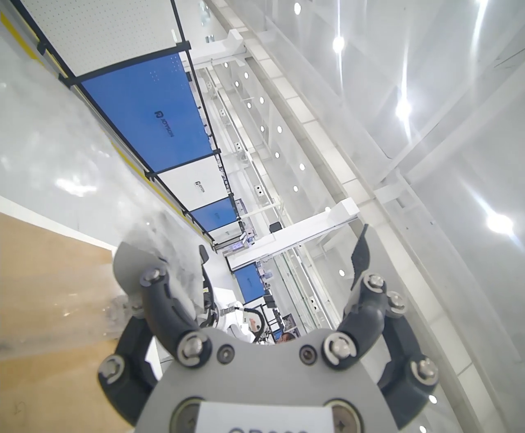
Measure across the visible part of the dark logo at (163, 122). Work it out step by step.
Physical size ≈ 33.6 cm
Edges: (157, 111), (170, 136)
Apparent size = √((170 - 157)² + (136 - 111)²) = 28 px
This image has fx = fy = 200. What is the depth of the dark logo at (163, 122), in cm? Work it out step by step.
Distance = focal length × physical size / apparent size = 200 × 33.6 / 28 = 240.0 cm
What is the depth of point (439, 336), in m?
4.55
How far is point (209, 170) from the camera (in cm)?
339.5
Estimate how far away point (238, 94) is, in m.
7.51
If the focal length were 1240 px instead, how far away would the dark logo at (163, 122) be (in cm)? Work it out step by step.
Distance = focal length × physical size / apparent size = 1240 × 33.6 / 28 = 1488.0 cm
